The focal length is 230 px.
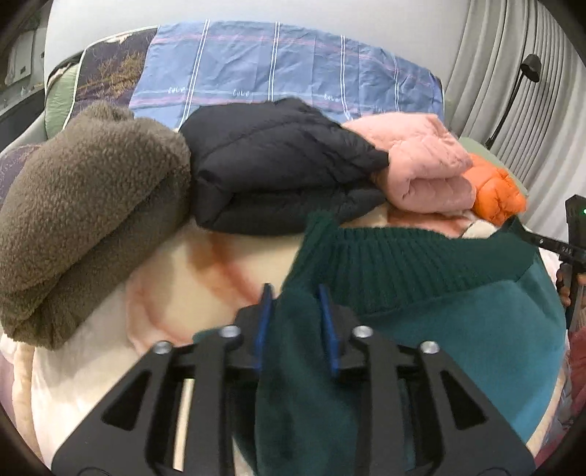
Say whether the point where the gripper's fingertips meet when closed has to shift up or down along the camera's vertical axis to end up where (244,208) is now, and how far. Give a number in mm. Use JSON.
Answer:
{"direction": "up", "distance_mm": 58}

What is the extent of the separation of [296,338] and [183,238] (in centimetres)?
16.1

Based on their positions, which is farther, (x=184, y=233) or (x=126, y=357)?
(x=184, y=233)

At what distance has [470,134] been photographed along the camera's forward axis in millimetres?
1015

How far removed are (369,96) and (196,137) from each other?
911 mm

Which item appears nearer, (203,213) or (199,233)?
(203,213)

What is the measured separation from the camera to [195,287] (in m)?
0.174

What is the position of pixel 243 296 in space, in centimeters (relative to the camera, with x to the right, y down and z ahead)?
(-4.1, 5.0, 17.6)

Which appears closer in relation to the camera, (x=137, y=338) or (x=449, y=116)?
(x=137, y=338)

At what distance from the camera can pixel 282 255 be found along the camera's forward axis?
210mm

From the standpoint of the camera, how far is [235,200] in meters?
0.187

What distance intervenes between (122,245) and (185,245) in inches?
2.56

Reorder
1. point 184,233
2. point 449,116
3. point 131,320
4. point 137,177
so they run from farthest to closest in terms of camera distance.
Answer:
point 449,116 → point 184,233 → point 131,320 → point 137,177

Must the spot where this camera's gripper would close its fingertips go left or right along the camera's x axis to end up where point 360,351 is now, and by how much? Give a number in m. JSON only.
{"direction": "right", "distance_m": 0.025}

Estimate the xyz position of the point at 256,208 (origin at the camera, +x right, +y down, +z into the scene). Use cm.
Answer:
(-3.3, -2.4, 19.8)

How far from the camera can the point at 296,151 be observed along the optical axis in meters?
0.206

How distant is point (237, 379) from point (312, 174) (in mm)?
188

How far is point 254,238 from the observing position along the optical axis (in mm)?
219

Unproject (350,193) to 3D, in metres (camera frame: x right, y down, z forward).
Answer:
(0.063, -0.047, 0.243)

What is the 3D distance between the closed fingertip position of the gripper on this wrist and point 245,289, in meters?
0.066

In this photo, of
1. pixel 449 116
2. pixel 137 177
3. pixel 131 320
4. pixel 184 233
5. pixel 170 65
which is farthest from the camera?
pixel 449 116

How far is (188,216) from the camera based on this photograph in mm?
212

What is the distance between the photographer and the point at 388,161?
254 mm

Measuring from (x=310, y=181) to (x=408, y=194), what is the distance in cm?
14.0

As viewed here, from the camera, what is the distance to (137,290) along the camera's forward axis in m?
0.161

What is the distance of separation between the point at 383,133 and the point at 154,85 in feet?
2.707

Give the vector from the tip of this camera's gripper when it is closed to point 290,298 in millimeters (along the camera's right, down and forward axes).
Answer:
(-1, -1, -15)
